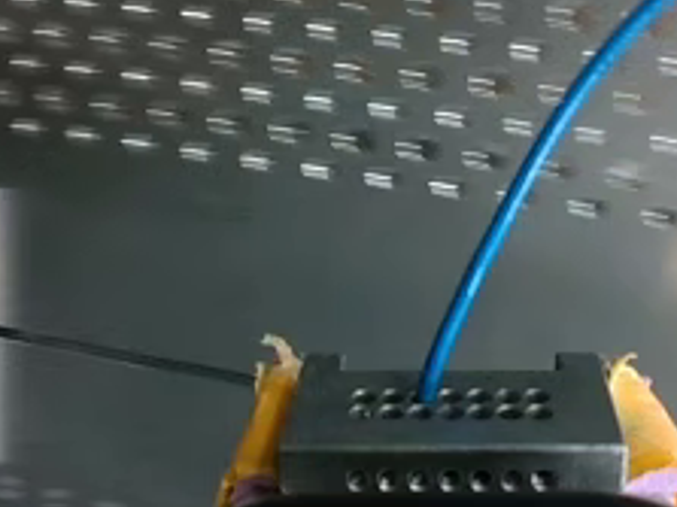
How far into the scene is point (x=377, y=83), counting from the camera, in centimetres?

Around 26.4 cm.

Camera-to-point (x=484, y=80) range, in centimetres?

The depth is 25.3 cm.

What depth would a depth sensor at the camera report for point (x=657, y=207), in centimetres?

24.1 cm.

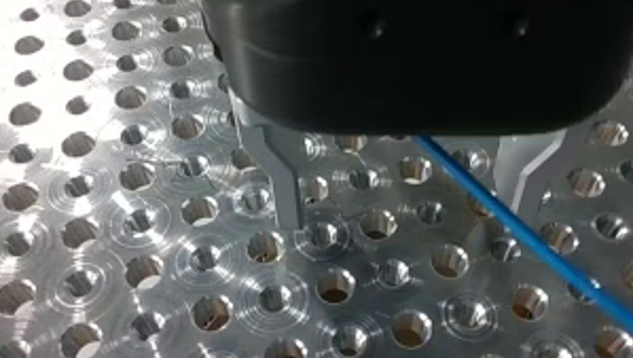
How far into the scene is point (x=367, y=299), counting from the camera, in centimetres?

Around 14.9 cm.

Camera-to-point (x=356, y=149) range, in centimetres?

The depth is 17.5 cm.

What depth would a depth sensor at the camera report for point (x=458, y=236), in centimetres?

15.8 cm.

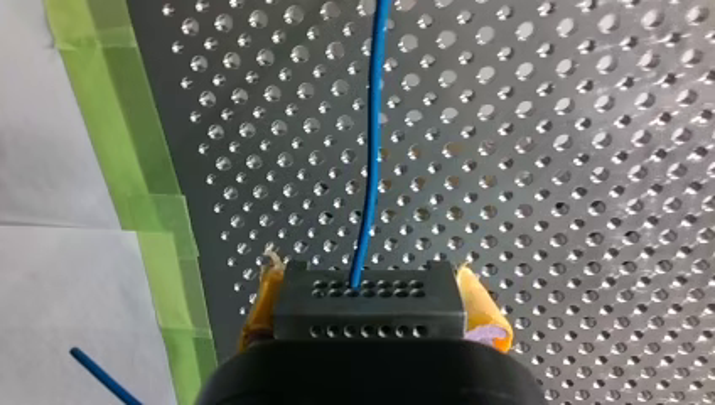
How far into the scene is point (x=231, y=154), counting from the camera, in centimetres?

Around 31.2 cm.

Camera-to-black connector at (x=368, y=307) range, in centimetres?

The depth is 11.4 cm.

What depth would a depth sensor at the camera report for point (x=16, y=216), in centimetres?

36.0 cm.

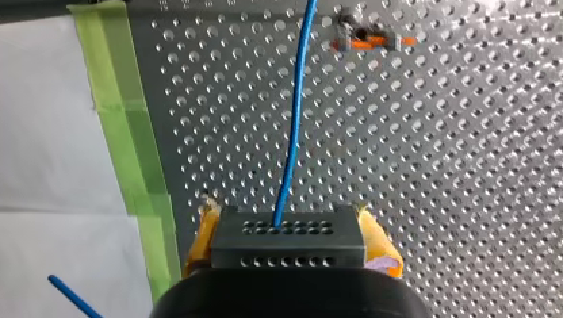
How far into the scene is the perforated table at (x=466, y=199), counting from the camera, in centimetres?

Around 40.3 cm.

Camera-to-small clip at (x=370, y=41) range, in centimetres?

The depth is 35.4 cm.

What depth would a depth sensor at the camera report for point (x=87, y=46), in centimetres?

37.7 cm.

